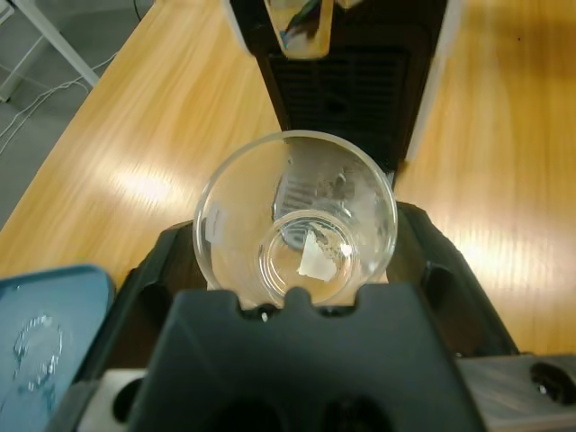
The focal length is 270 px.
Query: in the picture how much farther away the spot at pixel (25, 158) is than the spot at pixel (76, 179)
In centimetres, please.
Result: roughly 128.0 centimeters
Query: Is distance camera to the spot at pixel (340, 90) smaller than 6.4 centimeters? Yes or no?
Result: no
Query: From the camera, how far is the spot at pixel (9, 322) (centimetres)?
Result: roughly 24.5 centimeters
Query: Roughly how far is the spot at pixel (340, 90) from the spot at pixel (110, 184) in the actual scene (centimetres)?
Result: roughly 26.7 centimeters
Query: Camera distance of the spot at pixel (229, 100) (centimetres)?
Result: roughly 29.7 centimeters
Query: Now find how far the spot at pixel (229, 100) is from the spot at pixel (25, 158). In centimetres, please.
Result: roughly 204.4 centimeters
